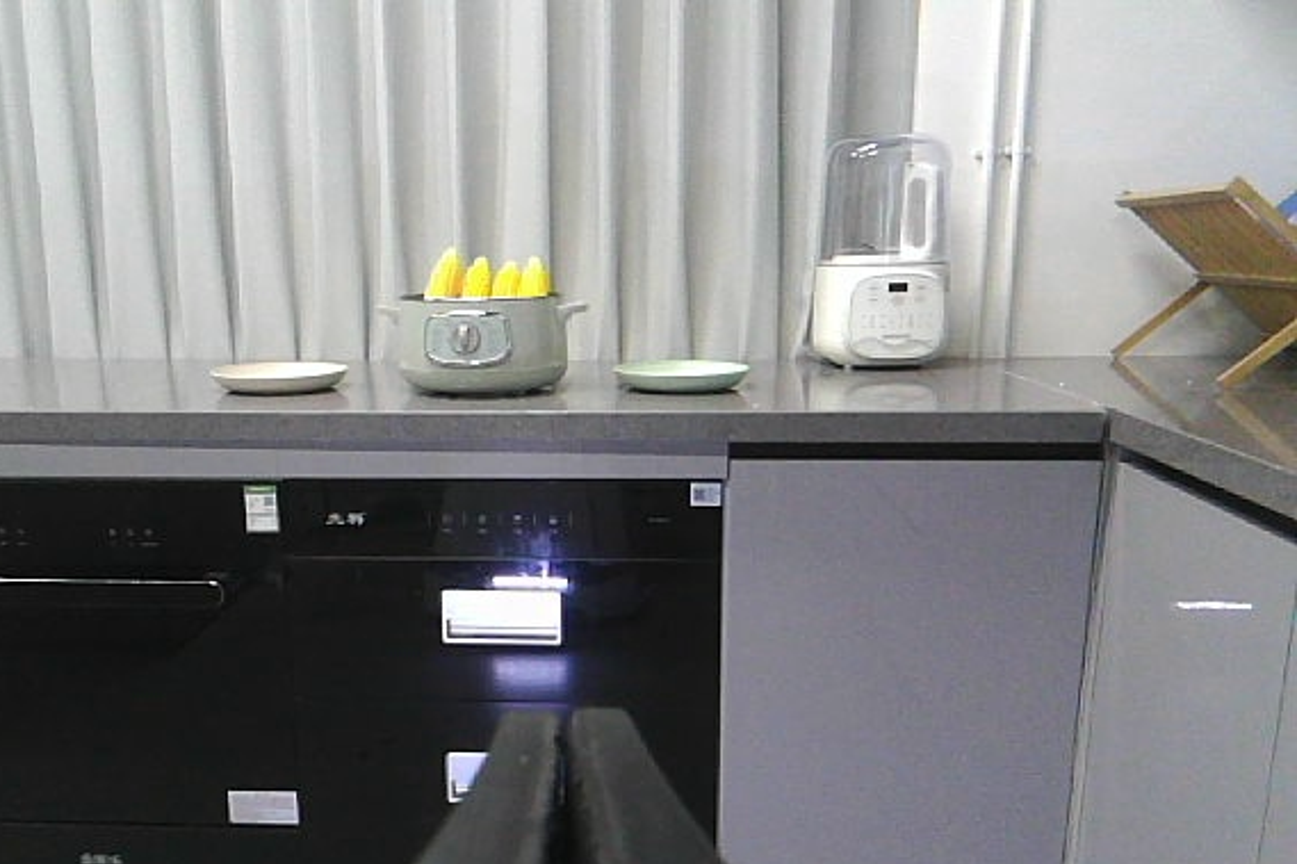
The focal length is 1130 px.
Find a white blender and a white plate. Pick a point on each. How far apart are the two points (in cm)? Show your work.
White blender: pixel (878, 302), depth ≈ 177.0 cm
White plate: pixel (646, 375), depth ≈ 158.2 cm
Offset across the image ≈ 39.4 cm
Depth offset = 177.0 - 158.2 = 18.8 cm
Total distance = sqrt(offset across the image^2 + depth offset^2) = sqrt(39.4^2 + 18.8^2) = 43.7 cm
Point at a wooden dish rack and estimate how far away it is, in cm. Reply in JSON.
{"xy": [1234, 238], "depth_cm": 164.5}
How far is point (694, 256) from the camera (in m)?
1.985
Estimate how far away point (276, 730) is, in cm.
156.3
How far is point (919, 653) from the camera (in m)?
1.476
